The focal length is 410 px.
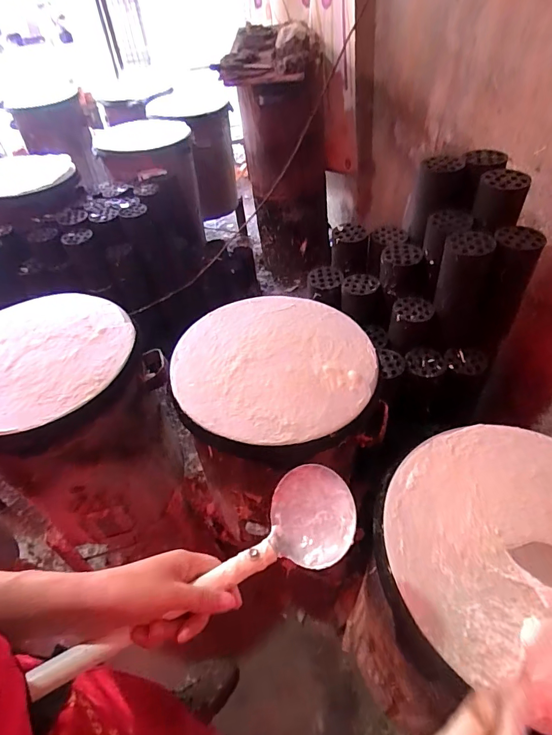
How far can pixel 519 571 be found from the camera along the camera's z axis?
0.50 meters

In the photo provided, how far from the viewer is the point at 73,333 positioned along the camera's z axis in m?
0.83

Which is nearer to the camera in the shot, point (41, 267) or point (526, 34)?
point (526, 34)

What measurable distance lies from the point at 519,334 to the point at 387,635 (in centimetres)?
95.2

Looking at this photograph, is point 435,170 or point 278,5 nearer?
point 435,170

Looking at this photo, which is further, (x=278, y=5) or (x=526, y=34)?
(x=278, y=5)

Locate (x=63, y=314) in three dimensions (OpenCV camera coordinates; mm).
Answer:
(-464, -117, 886)

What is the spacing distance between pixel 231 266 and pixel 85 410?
1.16 m

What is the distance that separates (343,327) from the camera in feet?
2.71

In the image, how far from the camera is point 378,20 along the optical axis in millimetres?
1631

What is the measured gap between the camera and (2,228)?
1.38 meters

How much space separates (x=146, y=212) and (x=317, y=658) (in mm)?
1479

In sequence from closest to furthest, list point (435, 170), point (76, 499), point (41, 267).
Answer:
point (76, 499)
point (435, 170)
point (41, 267)

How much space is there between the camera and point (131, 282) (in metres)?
1.43

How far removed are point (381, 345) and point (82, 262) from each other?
3.341 feet

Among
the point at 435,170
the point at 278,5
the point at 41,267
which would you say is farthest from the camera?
the point at 278,5

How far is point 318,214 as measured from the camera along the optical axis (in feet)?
6.30

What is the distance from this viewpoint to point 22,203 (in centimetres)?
140.8

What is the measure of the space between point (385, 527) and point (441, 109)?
1.49 metres

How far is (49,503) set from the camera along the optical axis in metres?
0.84

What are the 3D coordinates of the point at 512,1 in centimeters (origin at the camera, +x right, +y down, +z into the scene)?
(61.5, -95.0, 105.3)

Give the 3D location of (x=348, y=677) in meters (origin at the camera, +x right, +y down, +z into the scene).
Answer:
(0.185, 0.789, 1.031)

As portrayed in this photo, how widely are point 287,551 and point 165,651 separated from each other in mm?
966
